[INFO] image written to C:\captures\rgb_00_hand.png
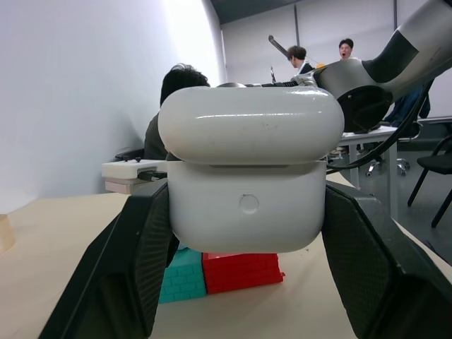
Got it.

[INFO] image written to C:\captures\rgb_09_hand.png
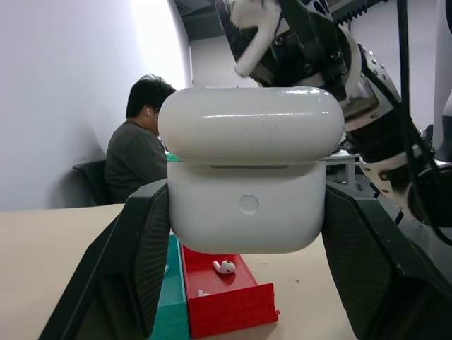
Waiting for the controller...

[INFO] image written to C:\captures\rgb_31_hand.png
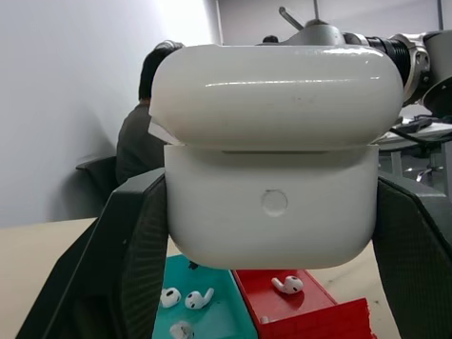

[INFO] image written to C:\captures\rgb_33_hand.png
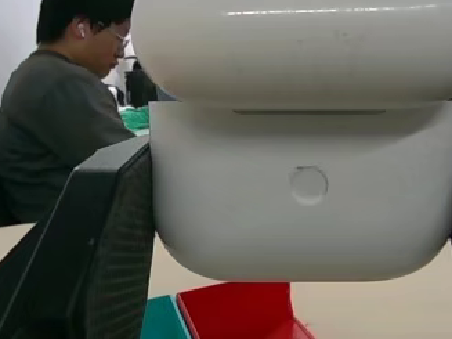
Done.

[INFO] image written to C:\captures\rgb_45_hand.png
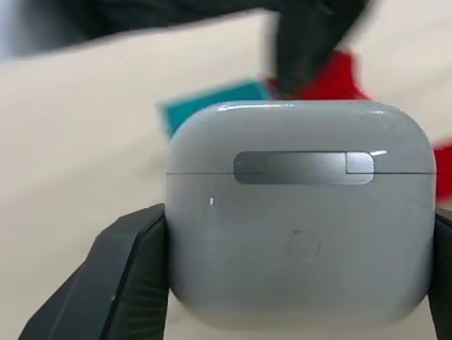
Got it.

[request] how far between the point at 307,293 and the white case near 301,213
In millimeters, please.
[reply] 15
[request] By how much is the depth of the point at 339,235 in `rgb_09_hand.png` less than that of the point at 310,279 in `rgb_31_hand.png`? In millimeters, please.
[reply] 252
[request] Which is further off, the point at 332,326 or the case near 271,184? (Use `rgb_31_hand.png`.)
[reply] point at 332,326
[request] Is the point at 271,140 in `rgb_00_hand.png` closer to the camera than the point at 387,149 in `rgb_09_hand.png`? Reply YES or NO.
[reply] YES
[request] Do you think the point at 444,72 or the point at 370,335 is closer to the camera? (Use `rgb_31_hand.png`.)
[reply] point at 370,335
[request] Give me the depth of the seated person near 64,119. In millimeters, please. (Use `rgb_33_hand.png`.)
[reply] 950
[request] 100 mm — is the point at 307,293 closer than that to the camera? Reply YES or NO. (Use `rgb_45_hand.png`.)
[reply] YES
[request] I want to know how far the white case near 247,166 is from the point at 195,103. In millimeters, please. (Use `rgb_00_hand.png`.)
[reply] 24
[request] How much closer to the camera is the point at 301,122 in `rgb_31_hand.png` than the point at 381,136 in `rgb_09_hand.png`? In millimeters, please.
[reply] 193
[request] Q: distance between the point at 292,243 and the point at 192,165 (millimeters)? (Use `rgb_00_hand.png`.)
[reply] 38
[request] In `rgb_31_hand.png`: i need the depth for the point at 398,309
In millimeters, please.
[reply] 78
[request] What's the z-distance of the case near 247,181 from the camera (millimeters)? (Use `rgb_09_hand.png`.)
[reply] 85
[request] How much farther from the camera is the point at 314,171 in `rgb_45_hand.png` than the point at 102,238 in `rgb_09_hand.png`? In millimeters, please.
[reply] 21
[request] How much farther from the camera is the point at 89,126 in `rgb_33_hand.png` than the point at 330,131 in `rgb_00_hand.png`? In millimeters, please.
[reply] 884
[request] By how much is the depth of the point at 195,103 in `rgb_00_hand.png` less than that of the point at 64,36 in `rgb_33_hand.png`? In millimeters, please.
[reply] 986
